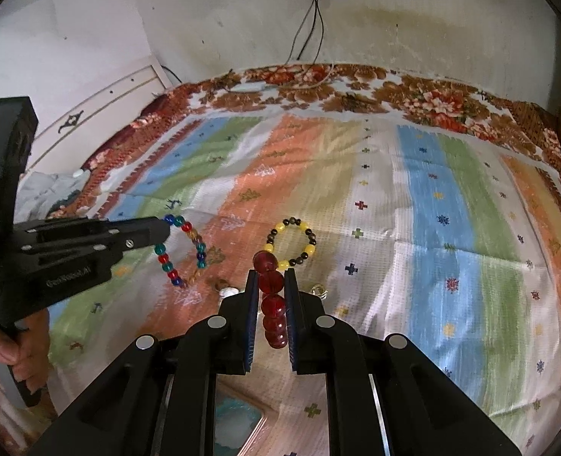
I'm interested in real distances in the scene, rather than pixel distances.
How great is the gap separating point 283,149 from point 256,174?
10.3cm

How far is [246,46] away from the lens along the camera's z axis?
81.2 cm

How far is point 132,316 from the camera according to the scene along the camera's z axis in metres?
0.260

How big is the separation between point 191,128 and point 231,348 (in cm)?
76.7

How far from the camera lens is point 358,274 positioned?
0.278m

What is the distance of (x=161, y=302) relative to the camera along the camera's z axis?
277 mm

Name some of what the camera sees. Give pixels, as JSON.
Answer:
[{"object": "red bead bracelet", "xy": [271, 308]}]

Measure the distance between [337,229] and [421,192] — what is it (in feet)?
0.586

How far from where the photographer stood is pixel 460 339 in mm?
192

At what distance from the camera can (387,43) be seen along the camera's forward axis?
629mm

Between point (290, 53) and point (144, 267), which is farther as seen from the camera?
point (290, 53)

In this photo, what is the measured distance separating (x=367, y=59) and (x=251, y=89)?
492 millimetres

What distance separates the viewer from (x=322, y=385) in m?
0.194

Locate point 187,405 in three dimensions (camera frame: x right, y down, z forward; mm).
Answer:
(-22, 43, 41)

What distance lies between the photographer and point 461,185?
0.354 metres

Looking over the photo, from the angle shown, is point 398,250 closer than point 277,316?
No

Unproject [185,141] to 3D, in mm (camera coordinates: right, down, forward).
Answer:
(-282, -254, 619)

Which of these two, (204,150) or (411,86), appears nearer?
(204,150)
